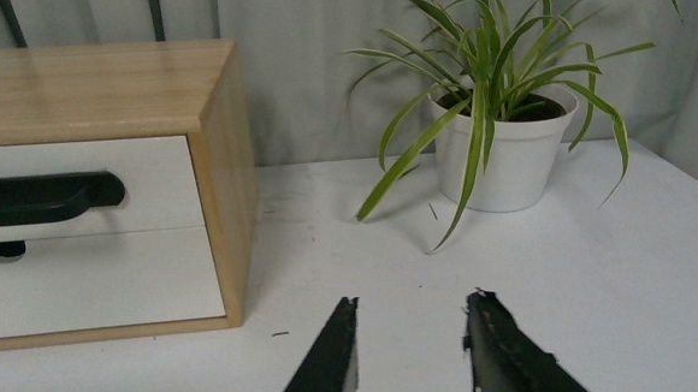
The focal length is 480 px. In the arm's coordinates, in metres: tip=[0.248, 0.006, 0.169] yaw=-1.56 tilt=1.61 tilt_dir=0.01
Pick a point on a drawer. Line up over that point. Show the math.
Drawer: pixel (153, 166)
Where the gripper would land: below the image
Error right in the image ≈ -0.157 m
Error up in the image ≈ 0.248 m
Image right, in the arm's axes = (cos(yaw), sin(yaw)) = (cos(-1.56), sin(-1.56)) = (0.011, -1.000)
Image up, in the arm's axes = (-sin(yaw), cos(yaw)) = (1.000, 0.011)
Move = error right · image right + error up · image up = -0.157 · (0.011, -1.000) + 0.248 · (1.000, 0.011) = (0.246, 0.160) m
Target = tip + move = (0.248, 0.006) + (0.246, 0.160) = (0.494, 0.166) m
Length of the move = √(0.246² + 0.160²) = 0.293 m
Lined up before the move (within 0.02 m)? 0.293 ≥ 0.02, so no
